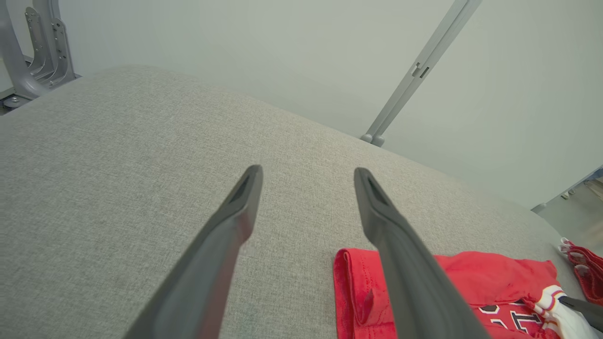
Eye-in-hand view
the point at (409, 272) vs the point at (328, 322) nearer = point at (409, 272)
distance the point at (550, 258) to the point at (411, 50) (cm) = 55.1
lens-to-point at (550, 258) distance (cm) = 40.2
lens-to-point at (336, 82) distance (cm) = 66.8
